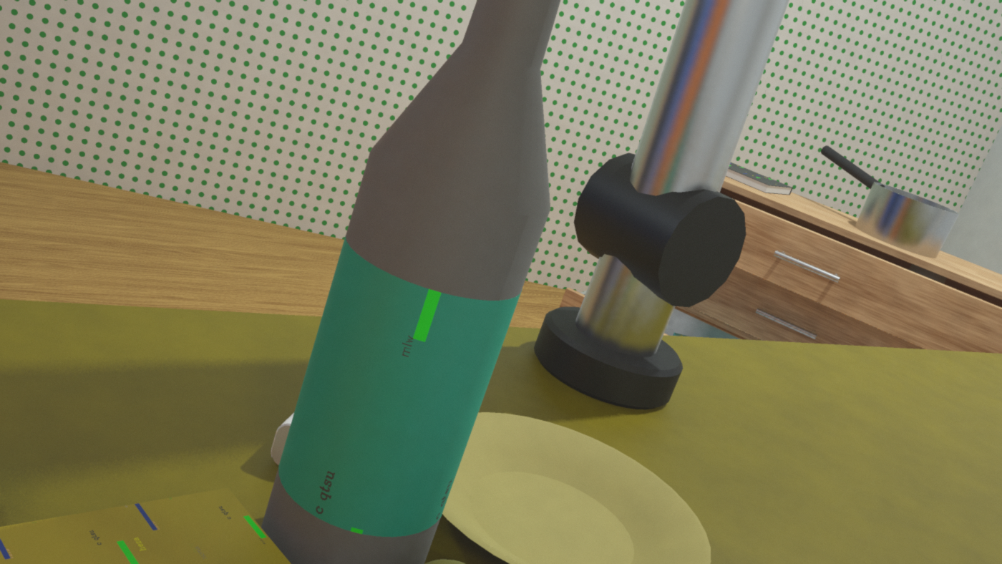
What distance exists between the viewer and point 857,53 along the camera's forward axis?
323.0 cm

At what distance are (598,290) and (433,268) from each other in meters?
0.387

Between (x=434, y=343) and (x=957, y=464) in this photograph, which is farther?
(x=957, y=464)

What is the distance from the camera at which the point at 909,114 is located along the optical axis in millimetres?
3383

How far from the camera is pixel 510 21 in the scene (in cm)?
33.9

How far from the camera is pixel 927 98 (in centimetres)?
337.8

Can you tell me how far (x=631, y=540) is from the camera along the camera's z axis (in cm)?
51.7

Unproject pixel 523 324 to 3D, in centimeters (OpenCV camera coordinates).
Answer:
(6.8, 12.8, 278.3)

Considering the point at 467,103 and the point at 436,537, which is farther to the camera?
the point at 436,537

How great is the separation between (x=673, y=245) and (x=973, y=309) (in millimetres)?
1181

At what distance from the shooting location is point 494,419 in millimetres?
565

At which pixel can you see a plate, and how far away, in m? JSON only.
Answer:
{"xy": [566, 499], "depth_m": 0.536}

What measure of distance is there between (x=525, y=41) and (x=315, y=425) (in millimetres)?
173

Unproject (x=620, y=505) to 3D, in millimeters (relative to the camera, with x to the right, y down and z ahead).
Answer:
(70, 132, 543)

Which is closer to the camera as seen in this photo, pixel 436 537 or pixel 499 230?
pixel 499 230

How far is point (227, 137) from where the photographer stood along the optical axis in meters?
2.768

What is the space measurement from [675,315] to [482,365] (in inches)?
67.16

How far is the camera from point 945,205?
3.584 meters
